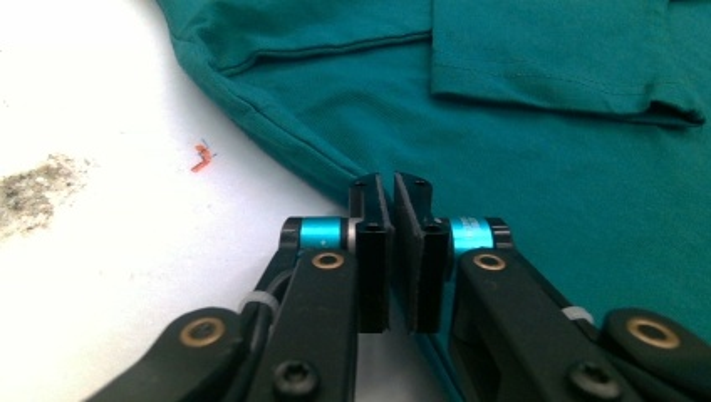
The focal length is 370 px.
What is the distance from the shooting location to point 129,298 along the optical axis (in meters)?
0.100

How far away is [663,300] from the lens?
9.7cm

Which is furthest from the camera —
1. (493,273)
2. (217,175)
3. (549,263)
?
(217,175)

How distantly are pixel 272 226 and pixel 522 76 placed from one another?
0.114 metres

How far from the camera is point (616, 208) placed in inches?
4.36

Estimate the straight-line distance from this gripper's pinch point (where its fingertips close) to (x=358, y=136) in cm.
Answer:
3.1

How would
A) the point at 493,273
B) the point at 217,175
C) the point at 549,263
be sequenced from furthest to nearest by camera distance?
the point at 217,175 → the point at 549,263 → the point at 493,273

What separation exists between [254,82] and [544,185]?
4.15 inches

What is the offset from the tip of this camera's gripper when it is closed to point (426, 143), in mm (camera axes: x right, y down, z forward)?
(14, -27, 8)

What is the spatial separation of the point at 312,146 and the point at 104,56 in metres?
0.108

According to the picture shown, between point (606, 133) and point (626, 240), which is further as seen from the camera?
point (606, 133)

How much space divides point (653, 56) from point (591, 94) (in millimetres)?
51

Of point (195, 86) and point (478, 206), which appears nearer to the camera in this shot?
point (478, 206)

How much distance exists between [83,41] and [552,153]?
0.630 feet

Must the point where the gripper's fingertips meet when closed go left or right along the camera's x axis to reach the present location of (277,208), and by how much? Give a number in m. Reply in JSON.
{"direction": "left", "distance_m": 0.035}

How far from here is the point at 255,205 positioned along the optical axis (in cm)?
11.7

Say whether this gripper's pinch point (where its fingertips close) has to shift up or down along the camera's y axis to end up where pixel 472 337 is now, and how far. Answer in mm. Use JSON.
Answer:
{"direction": "down", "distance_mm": 21}

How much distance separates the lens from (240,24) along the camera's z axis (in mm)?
142

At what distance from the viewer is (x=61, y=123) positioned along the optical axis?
0.131 metres

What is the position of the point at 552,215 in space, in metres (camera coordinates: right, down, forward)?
(0.058, 0.004, 0.107)

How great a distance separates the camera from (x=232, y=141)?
0.417ft

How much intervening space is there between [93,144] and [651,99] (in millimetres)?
209

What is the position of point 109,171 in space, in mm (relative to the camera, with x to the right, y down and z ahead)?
(-82, -10, 121)

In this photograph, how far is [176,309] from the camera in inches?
3.93

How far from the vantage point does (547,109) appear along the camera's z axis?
0.450ft

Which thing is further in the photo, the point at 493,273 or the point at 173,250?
the point at 173,250

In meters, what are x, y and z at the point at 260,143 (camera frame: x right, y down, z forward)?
(-0.031, -0.019, 0.118)
